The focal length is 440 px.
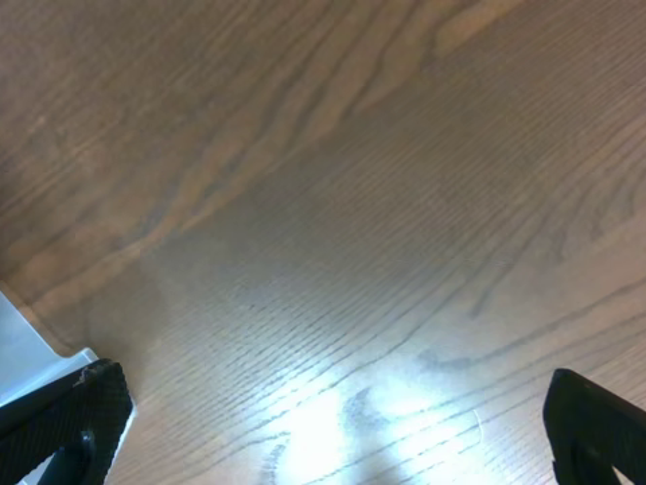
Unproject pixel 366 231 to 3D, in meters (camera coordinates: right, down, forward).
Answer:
(0.032, -0.008, 0.323)

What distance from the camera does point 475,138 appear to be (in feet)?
1.025

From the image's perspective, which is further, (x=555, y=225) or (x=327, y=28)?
(x=555, y=225)

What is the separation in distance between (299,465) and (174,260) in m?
0.194

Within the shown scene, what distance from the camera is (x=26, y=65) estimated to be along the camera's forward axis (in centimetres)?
29.8

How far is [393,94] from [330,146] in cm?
5.7

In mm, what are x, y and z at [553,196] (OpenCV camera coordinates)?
(172, -35, 321)

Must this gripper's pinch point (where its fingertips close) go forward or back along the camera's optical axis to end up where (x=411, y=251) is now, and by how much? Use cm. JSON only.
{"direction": "forward", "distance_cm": 23.1}

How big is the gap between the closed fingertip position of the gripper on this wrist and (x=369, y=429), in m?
0.284

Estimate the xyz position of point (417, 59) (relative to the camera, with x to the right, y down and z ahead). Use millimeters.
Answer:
(66, -127, 302)

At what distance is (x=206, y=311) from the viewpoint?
1.087 feet

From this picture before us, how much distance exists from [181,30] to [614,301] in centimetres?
37.9

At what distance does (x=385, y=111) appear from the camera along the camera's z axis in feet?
1.010

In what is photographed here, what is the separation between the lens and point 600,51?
30.3cm

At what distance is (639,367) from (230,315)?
0.331 metres

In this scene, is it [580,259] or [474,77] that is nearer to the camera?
[474,77]

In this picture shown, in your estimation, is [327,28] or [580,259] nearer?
[327,28]

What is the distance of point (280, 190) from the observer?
0.316 m

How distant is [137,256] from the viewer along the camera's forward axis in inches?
12.71

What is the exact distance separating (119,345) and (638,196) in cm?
41.0

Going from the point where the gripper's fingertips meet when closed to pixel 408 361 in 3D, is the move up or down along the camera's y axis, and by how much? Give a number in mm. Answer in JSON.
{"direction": "down", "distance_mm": 59}

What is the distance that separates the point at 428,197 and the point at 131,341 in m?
0.249

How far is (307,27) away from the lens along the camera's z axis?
0.297 m

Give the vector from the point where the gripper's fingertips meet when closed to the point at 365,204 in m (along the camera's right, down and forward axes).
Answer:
(0.030, -0.062, 0.224)

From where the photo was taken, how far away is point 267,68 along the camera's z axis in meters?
0.301
